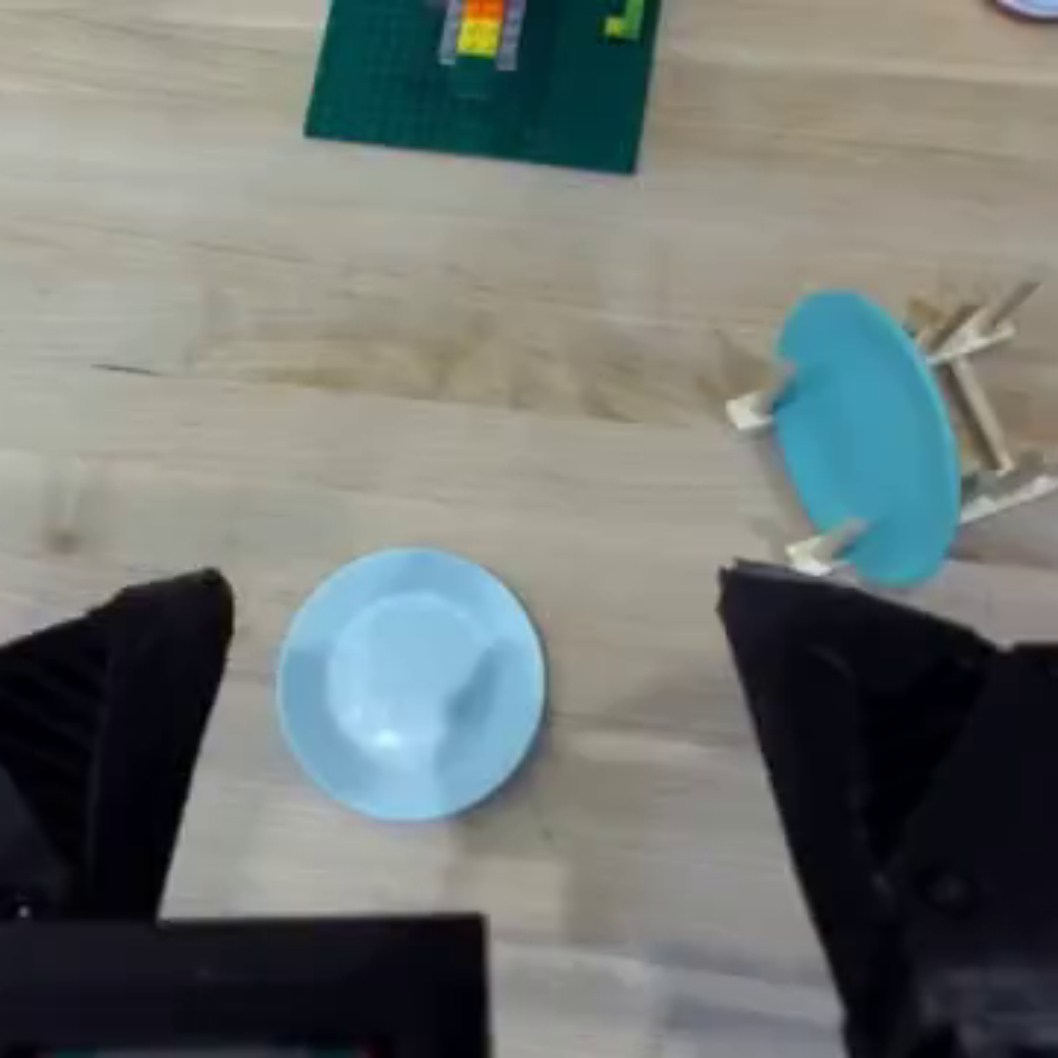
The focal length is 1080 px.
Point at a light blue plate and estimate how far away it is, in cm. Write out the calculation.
Location: (412, 665)
Opposite edges: (277, 684), (545, 684)
Span in the image = 545 − 277 = 268 px
Real span ≈ 11.5 cm
Distance from the camera = focal length × real span / span in the image = 1080 × 11.5 / 268 = 46.3 cm
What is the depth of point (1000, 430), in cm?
46.4
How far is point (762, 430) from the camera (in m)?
0.47
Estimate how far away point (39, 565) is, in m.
0.49
